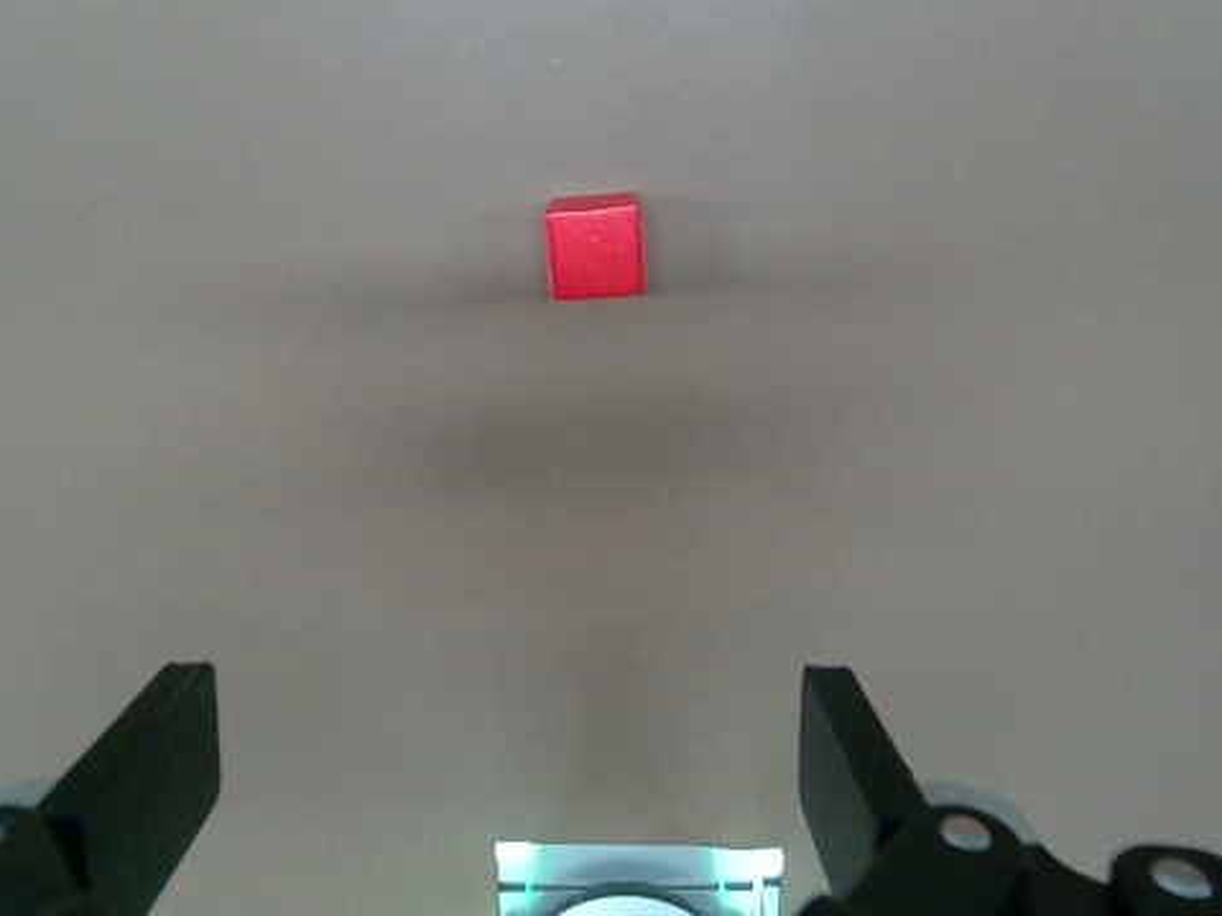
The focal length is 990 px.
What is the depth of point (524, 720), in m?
0.65
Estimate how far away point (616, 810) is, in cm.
66.2
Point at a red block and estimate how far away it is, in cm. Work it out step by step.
Position in the image: (598, 258)
Edge pixels: (591, 198), (599, 297)
Size in pixels = sqrt((599 - 591)^2 + (297 - 198)^2) = 99 px
True size: about 5.2 cm
Distance from the camera = focal length * true size / size in pixels = 990 * 5.2 / 99 = 52.0 cm
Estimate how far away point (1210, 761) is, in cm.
64.0
